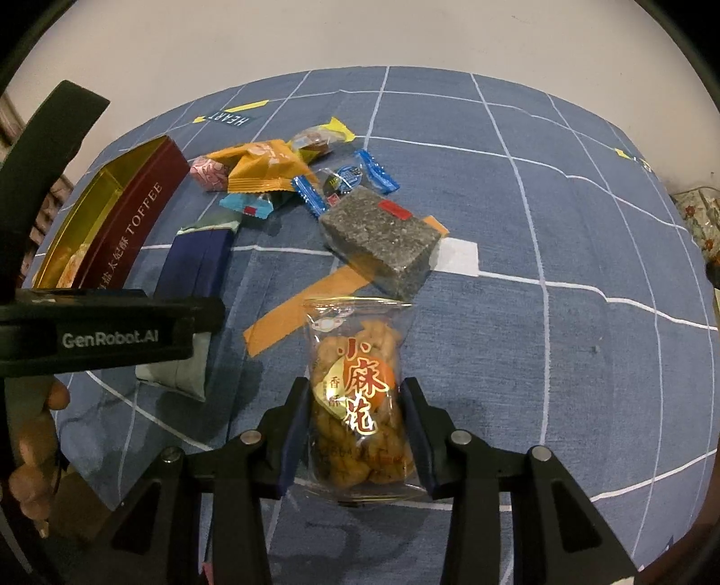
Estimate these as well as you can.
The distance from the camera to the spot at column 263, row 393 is 132 mm.
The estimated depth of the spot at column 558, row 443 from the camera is 102 mm.
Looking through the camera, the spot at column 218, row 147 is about 244 mm away.
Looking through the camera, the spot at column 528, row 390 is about 116 mm away.
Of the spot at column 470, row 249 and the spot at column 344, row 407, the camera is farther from the spot at column 470, row 249.
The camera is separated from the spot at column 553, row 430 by 105 mm.
